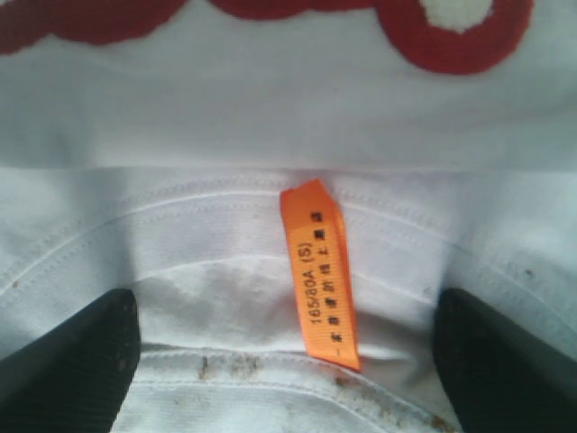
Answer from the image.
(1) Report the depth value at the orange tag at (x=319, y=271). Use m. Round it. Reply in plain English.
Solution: Approximately 0.11 m.
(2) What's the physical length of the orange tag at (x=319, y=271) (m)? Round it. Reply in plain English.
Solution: Approximately 0.05 m.
